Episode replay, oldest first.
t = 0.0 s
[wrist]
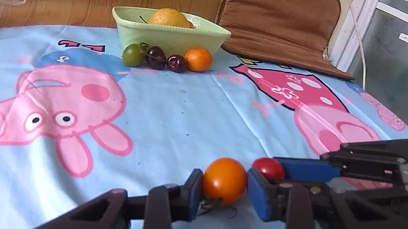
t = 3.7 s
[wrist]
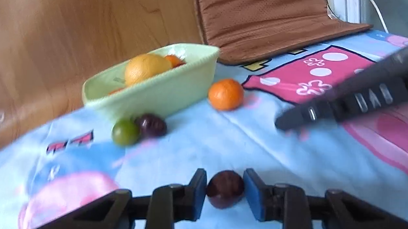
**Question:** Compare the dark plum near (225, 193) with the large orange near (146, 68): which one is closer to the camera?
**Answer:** the dark plum

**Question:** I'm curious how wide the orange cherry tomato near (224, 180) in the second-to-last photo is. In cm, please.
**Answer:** 2.8 cm

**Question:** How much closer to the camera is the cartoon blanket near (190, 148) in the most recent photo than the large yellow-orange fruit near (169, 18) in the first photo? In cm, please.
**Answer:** 12.4 cm

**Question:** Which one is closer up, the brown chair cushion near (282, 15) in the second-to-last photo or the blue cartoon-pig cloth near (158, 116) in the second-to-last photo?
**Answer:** the blue cartoon-pig cloth

